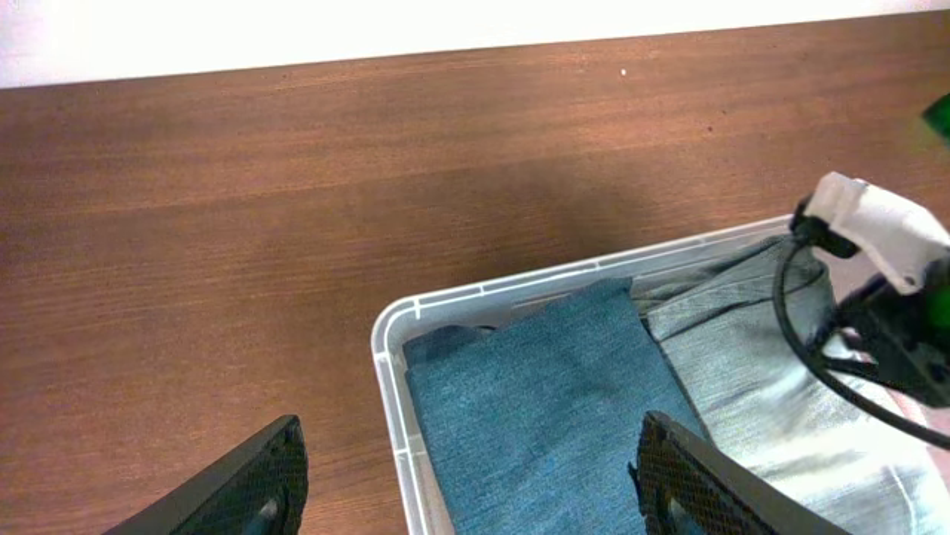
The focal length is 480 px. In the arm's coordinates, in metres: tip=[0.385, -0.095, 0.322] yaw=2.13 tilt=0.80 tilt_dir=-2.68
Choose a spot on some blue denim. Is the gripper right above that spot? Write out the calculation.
Blue denim: at (536, 393)
Where the gripper would land: (440, 438)
Offset right in the picture ≈ 0.061 m
Offset up in the picture ≈ 0.028 m
Picture right, in the arm's axes = (cos(yaw), sin(yaw)) = (cos(2.13), sin(2.13)) = (-0.531, 0.848)
Picture up, in the arm's axes = (-sin(yaw), cos(yaw)) = (-0.848, -0.531)
Move = offset right * picture right + offset up * picture up = 0.061 * (-0.531, 0.848) + 0.028 * (-0.848, -0.531) = (-0.056, 0.037) m
New position = tip + move = (0.385, -0.095) + (-0.056, 0.037) = (0.329, -0.058) m
Distance to move = sqrt((-0.056)^2 + 0.037^2) = 0.067 m
Lined up (within 0.02 m)? 0.067 >= 0.02, so no
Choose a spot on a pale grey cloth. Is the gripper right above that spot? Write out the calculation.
Pale grey cloth: at (846, 465)
Where the gripper would land: (440, 438)
Offset right in the picture ≈ 0.281 m
Offset up in the picture ≈ -0.017 m
Picture right, in the arm's axes = (cos(yaw), sin(yaw)) = (cos(2.13), sin(2.13)) = (-0.531, 0.848)
Picture up, in the arm's axes = (-sin(yaw), cos(yaw)) = (-0.848, -0.531)
Move = offset right * picture right + offset up * picture up = 0.281 * (-0.531, 0.848) + (-0.017) * (-0.848, -0.531) = (-0.135, 0.247) m
New position = tip + move = (0.385, -0.095) + (-0.135, 0.247) = (0.250, 0.152) m
Distance to move = sqrt((-0.135)^2 + 0.247^2) = 0.281 m
Lined up (within 0.02 m)? 0.281 >= 0.02, so no
